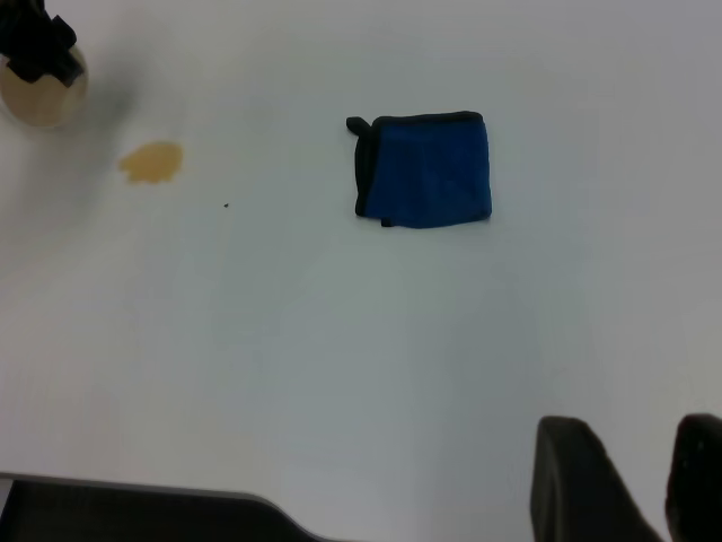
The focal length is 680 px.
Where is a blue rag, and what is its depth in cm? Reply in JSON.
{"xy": [428, 168], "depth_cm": 58.8}
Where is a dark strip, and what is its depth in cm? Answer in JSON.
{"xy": [135, 509], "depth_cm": 47.5}
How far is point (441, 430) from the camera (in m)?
0.49
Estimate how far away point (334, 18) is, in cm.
70.0
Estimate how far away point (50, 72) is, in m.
0.56
